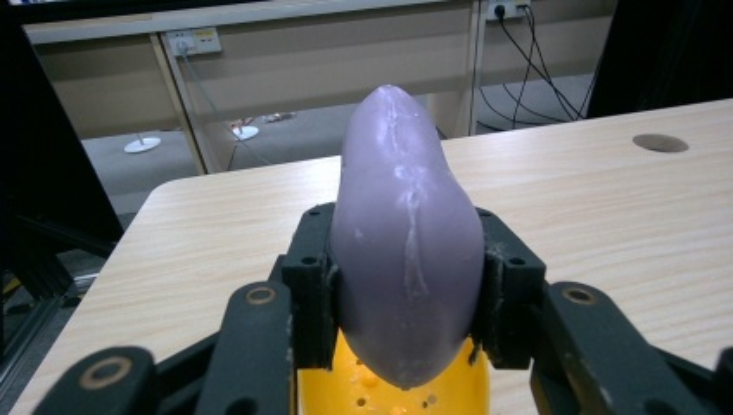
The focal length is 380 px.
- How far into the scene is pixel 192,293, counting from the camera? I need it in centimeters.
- roughly 26.2 cm
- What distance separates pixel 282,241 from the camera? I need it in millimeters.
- roughly 305 mm
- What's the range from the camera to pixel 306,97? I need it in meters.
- roughly 1.603 m
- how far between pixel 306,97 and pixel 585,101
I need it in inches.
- roughly 47.4 in
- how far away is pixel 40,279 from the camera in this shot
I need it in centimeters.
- roughly 119.6 cm
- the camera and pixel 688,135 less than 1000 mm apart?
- yes
